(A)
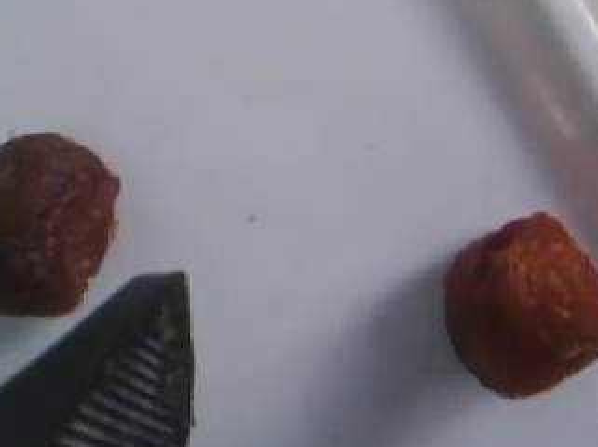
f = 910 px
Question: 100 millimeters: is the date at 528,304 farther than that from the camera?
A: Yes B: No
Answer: A

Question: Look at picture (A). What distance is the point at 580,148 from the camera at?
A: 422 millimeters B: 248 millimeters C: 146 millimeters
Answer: C

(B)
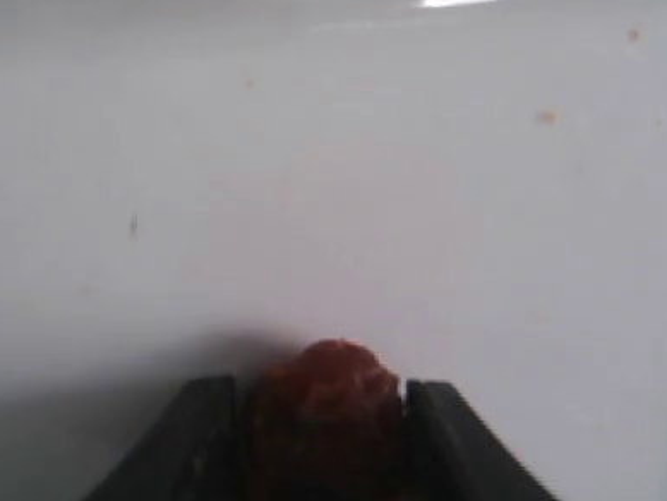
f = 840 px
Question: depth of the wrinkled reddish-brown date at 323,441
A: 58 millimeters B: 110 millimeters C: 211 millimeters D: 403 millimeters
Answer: B

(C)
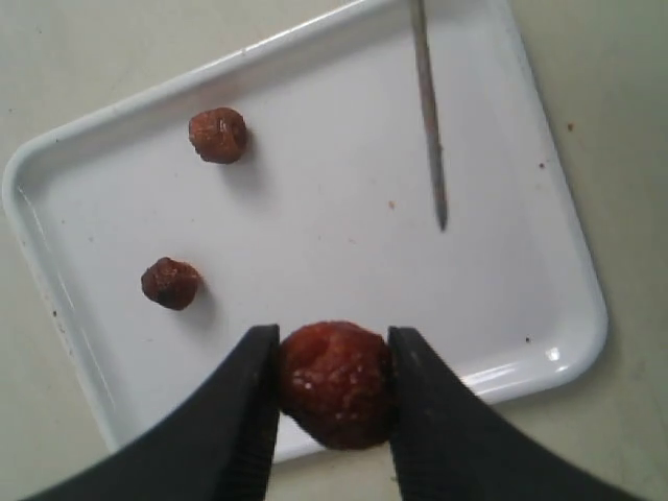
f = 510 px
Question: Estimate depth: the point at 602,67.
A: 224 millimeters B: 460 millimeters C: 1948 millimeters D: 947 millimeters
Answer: A

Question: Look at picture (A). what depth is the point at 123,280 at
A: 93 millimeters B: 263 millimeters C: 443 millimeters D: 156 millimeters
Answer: D

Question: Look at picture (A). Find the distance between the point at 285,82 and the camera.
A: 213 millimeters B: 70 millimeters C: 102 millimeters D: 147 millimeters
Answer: D

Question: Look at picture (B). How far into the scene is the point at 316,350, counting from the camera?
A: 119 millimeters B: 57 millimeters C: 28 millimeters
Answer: A

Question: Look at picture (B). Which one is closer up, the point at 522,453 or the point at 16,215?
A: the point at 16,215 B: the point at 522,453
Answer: A

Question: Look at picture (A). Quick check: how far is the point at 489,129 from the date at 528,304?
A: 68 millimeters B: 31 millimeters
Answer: B

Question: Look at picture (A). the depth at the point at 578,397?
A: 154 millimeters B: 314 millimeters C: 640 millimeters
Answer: A

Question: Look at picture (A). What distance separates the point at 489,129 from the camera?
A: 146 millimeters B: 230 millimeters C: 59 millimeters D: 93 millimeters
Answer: A

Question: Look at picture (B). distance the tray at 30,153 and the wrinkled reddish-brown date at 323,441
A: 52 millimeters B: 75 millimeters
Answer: A

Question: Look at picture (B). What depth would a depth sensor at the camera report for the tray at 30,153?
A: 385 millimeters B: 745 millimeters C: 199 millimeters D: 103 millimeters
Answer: D

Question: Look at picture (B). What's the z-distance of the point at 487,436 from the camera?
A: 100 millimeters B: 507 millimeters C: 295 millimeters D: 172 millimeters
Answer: A

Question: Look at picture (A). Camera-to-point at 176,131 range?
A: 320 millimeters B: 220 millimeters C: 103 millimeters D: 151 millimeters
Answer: D

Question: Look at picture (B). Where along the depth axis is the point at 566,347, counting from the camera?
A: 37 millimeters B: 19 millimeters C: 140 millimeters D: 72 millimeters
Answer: C

